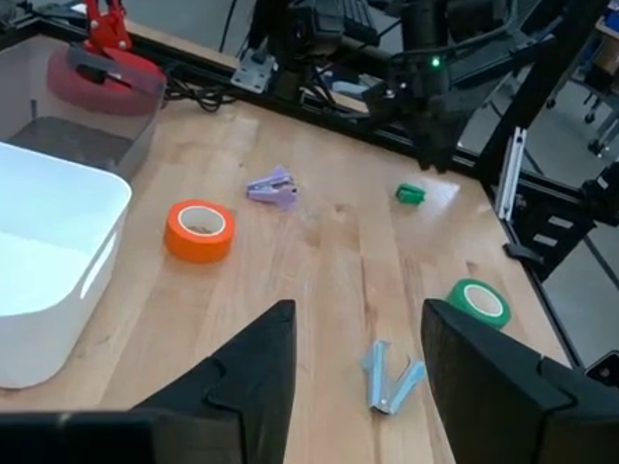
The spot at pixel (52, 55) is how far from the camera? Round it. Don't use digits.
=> Forty-seven centimetres
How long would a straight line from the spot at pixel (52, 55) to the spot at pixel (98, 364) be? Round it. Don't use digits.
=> Thirty-four centimetres
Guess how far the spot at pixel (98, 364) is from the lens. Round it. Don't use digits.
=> Thirty centimetres
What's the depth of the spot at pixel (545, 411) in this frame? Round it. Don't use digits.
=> Six centimetres
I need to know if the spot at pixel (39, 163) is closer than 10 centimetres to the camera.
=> No
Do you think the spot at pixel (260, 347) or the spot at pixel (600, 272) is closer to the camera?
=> The spot at pixel (260, 347)
